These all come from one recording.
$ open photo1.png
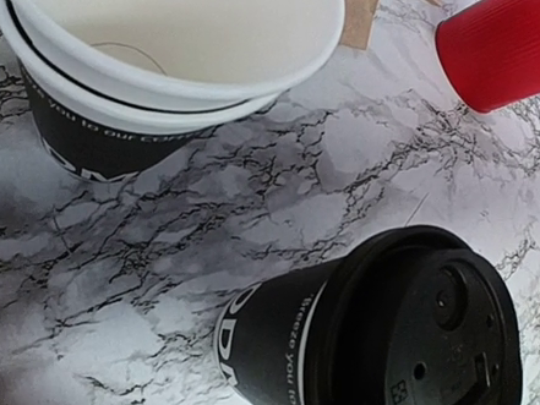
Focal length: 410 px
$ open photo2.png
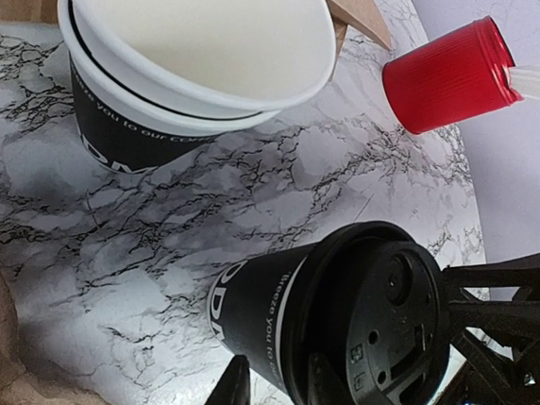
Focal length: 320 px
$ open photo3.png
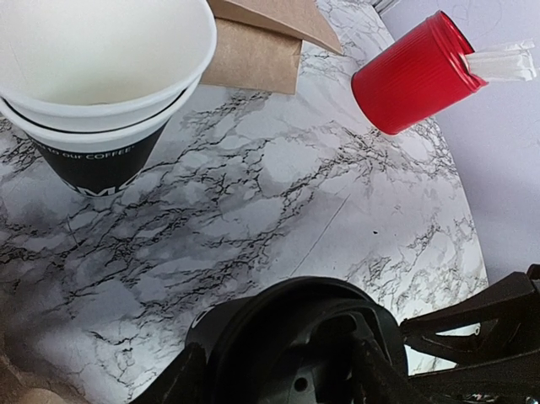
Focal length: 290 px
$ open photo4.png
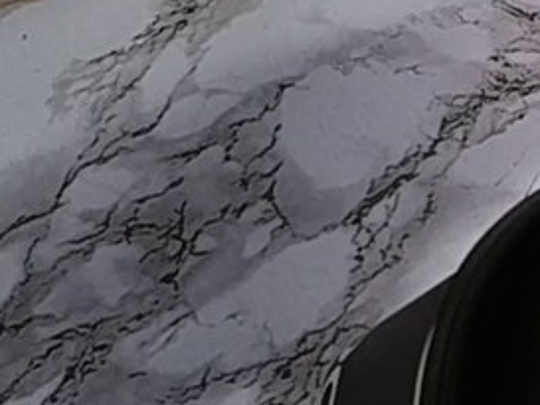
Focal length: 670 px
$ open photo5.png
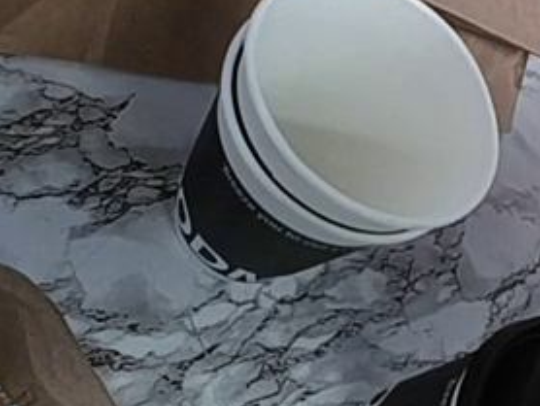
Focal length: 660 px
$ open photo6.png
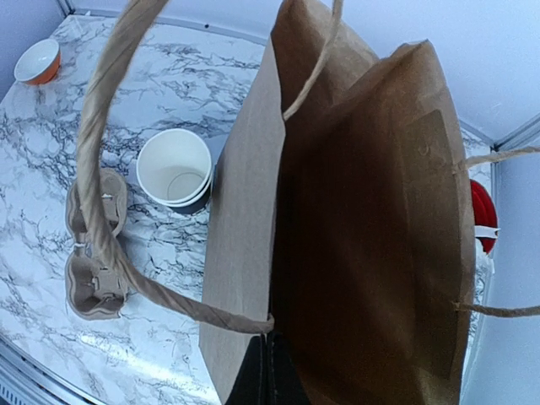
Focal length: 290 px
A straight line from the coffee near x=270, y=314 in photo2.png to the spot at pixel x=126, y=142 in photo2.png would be 8.2 centimetres long.
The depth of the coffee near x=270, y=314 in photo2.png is 11.0 centimetres.
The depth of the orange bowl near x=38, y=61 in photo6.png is 45.6 centimetres.
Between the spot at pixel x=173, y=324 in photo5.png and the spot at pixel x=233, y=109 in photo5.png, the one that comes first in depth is the spot at pixel x=233, y=109 in photo5.png.
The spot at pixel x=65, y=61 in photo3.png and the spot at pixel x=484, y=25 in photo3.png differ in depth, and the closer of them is the spot at pixel x=65, y=61 in photo3.png.
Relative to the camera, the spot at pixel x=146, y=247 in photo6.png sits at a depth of 40.5 centimetres.
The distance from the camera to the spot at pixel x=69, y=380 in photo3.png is 12.4 centimetres.
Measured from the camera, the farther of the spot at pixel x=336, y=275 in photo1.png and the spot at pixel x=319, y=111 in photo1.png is the spot at pixel x=319, y=111 in photo1.png.
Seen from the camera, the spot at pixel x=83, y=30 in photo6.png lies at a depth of 52.8 centimetres.
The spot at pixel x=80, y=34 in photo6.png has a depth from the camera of 52.3 centimetres.
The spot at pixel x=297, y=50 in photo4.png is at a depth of 23.3 centimetres.
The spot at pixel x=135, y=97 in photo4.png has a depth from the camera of 21.3 centimetres.
